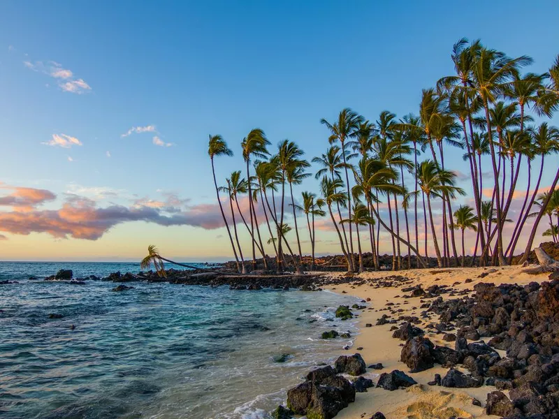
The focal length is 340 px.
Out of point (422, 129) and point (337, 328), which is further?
point (422, 129)

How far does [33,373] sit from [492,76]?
95.6 ft

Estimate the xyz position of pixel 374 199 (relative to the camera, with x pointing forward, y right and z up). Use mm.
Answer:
(34219, 9578, 1025)

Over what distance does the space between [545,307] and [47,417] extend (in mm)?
10769

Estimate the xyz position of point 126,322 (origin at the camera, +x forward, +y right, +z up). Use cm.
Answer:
(1530, -694, -514)

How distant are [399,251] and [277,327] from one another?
2821cm

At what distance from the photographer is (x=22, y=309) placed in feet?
64.7

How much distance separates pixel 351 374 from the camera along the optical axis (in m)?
6.76

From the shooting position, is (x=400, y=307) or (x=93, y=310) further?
(x=93, y=310)

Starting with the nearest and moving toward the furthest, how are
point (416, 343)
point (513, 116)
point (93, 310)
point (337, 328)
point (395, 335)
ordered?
point (416, 343) < point (395, 335) < point (337, 328) < point (93, 310) < point (513, 116)

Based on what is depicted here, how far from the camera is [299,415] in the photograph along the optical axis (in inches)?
210

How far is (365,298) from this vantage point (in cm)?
2022

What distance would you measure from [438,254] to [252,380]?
92.2 ft

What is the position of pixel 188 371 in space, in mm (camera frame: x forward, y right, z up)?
(8320, -2243, -3996)

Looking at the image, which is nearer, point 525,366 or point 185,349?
point 525,366

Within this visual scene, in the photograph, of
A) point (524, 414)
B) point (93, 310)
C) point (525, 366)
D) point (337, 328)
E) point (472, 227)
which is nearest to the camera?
point (524, 414)

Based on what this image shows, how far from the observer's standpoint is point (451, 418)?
4.33 metres

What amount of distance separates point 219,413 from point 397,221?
115 ft

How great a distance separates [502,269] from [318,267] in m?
35.1

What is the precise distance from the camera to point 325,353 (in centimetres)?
895

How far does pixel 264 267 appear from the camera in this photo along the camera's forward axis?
2069 inches

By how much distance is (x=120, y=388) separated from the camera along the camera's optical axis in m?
7.27

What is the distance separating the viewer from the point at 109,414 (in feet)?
19.9
